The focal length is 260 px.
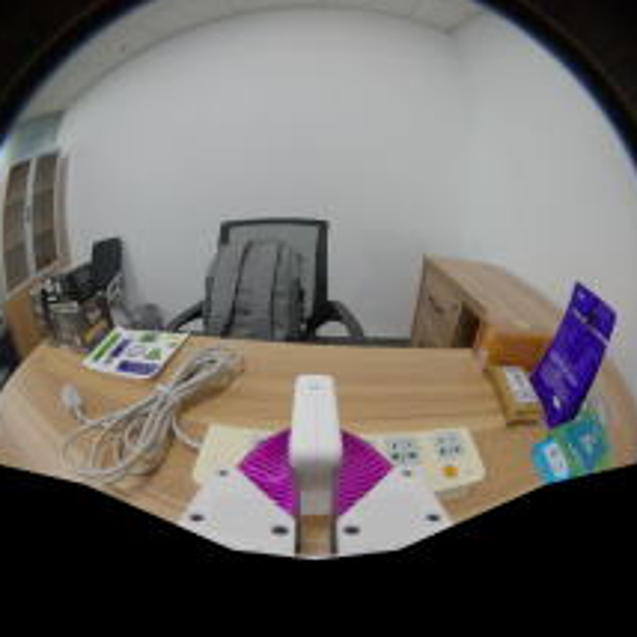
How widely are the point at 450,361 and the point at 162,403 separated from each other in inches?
16.48

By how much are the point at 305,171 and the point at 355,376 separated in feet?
4.067

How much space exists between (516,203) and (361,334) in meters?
1.014

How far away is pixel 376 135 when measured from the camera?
44.28 inches

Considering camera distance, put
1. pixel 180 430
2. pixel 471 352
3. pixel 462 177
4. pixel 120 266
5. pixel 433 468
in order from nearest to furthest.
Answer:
pixel 433 468 → pixel 180 430 → pixel 471 352 → pixel 462 177 → pixel 120 266

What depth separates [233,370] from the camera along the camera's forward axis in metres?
0.358

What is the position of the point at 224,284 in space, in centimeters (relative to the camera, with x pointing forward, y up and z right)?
(78.8, 11.0, -29.8)

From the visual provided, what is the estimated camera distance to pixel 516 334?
1.037 ft

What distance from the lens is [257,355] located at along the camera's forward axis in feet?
1.294

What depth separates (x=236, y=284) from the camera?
78.3 centimetres

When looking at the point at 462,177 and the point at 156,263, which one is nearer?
the point at 462,177

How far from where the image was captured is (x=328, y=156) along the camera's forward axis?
1.192 meters

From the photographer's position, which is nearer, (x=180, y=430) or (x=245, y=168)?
(x=180, y=430)

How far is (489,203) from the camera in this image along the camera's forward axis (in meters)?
1.079

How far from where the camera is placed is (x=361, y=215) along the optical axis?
1.346 meters

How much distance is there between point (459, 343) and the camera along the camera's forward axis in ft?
2.519

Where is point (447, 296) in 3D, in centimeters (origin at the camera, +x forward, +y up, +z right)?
(83.0, 8.0, 45.2)

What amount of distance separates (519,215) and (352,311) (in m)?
1.130

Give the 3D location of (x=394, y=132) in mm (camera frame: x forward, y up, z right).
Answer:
(1108, 1022, 417)

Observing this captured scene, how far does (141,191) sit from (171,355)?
1508 millimetres

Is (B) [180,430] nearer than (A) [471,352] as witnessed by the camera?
Yes

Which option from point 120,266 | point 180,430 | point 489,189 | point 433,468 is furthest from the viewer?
point 120,266

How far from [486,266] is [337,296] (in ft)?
2.870
